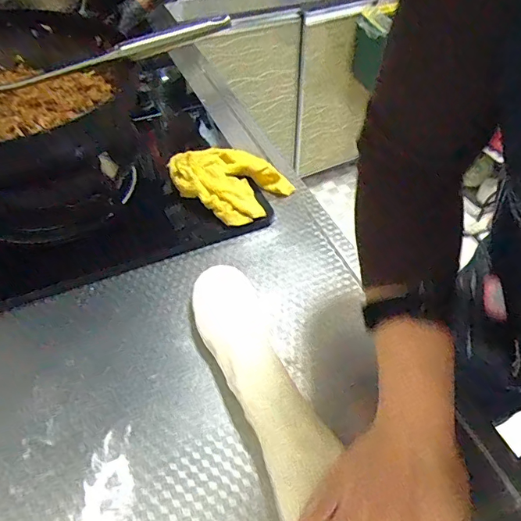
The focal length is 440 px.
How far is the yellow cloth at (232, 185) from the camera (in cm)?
59.0
